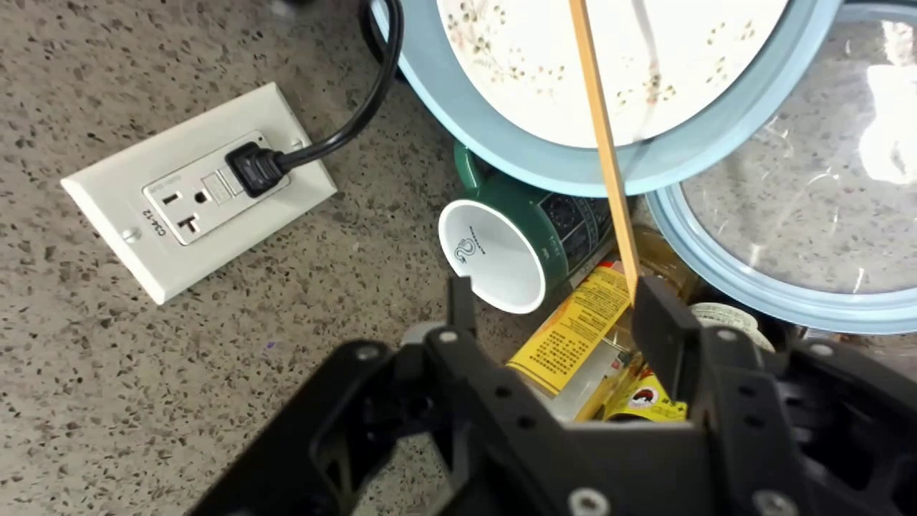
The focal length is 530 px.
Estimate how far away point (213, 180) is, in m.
0.266
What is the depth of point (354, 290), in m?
0.327
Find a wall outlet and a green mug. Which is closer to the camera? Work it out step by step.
Wall outlet: at (163, 201), depth ≈ 25.1 cm
Green mug: at (520, 231), depth ≈ 30.7 cm
Compare the depths: 25.1 < 30.7
Closer to the camera: wall outlet
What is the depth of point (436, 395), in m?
0.118
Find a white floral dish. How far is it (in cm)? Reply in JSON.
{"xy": [676, 45], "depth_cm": 23.2}
